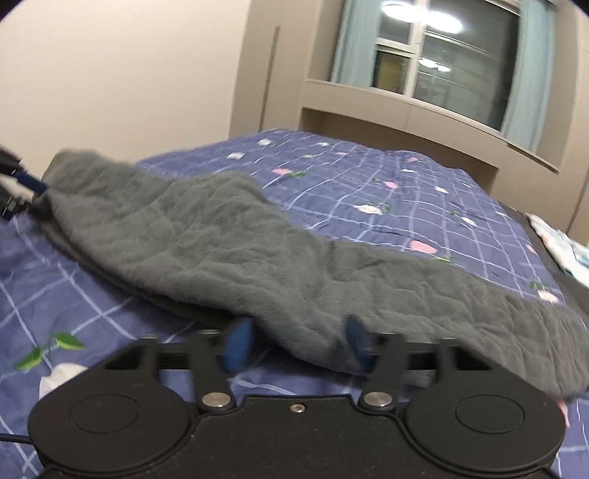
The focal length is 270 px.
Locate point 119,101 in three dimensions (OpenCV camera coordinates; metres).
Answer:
(-0.869, -0.739, 0.971)

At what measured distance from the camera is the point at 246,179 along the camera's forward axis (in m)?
0.32

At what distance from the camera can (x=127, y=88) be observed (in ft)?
3.20

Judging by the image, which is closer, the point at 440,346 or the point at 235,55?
the point at 440,346

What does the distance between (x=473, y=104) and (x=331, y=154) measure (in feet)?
6.49

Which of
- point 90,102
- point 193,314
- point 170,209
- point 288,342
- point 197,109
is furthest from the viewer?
point 197,109

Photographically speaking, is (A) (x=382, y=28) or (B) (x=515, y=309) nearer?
(B) (x=515, y=309)

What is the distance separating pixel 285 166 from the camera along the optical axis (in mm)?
634

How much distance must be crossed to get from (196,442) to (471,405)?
6.1 centimetres

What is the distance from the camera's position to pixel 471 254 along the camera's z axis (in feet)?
1.26

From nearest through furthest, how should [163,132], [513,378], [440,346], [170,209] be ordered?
[513,378] < [440,346] < [170,209] < [163,132]

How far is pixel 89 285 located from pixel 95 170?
201mm

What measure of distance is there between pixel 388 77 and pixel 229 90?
1305 mm

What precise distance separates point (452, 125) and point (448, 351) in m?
1.76

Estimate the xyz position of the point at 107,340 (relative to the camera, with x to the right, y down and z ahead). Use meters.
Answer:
(-0.148, 0.067, 0.169)

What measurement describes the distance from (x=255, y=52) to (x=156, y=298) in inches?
79.19

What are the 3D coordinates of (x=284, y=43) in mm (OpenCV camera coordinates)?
(-94, -1431, 1471)

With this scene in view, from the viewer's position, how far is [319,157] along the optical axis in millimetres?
819

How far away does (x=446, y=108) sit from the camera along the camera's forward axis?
190.8 centimetres

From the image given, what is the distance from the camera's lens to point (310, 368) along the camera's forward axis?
0.18 meters

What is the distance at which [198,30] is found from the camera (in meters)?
1.16

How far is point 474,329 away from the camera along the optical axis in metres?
0.20
